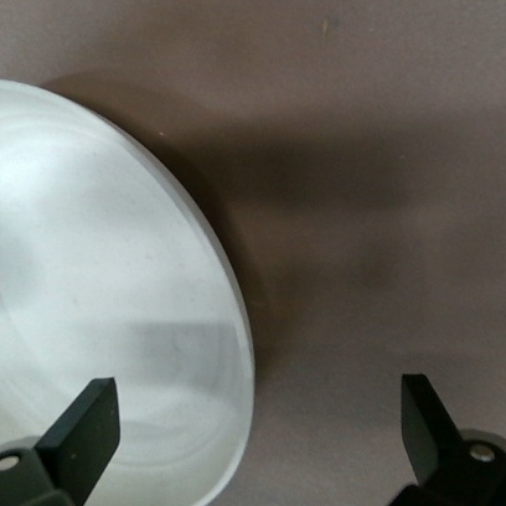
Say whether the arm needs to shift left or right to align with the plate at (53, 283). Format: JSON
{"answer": "left"}

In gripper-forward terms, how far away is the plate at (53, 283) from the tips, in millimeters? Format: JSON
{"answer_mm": 57}

